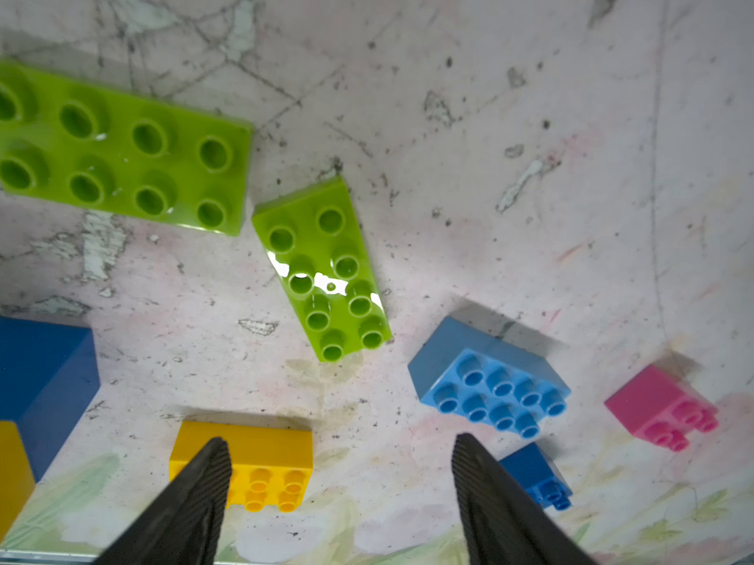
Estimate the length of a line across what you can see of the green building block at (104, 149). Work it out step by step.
Actual span: about 2.9 cm
Edges: (93, 208), (116, 91)
Span in pixels = sqrt((116 - 93)^2 + (208 - 91)^2) = 119 px
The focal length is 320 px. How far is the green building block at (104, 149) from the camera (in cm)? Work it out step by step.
Distance = focal length * actual span / span in pixels = 320 * 2.9 / 119 = 7.8 cm
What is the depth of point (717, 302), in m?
0.151
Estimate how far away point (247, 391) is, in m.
0.148
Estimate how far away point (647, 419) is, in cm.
16.0
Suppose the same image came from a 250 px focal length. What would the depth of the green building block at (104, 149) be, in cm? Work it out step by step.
Distance = focal length * actual span / span in pixels = 250 * 2.9 / 119 = 6.1 cm
